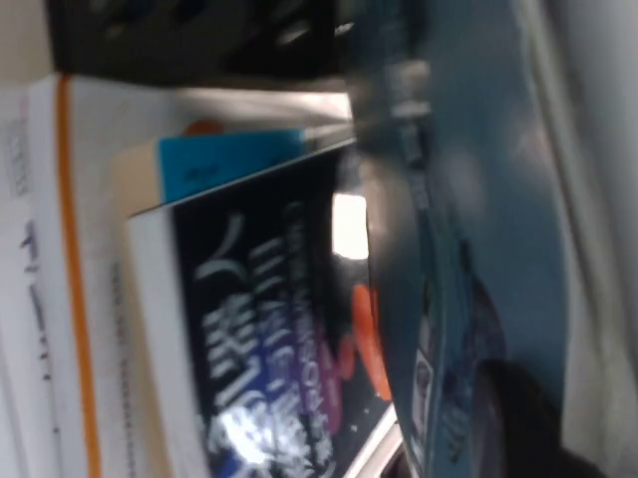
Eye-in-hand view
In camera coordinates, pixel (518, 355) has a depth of 11.9 cm.
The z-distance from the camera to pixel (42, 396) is 22.9 cm.
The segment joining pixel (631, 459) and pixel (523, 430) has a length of 2.7 cm.
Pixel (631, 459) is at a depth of 9.6 cm.
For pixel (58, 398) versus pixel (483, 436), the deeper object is pixel (58, 398).
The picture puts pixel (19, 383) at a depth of 22.3 cm.
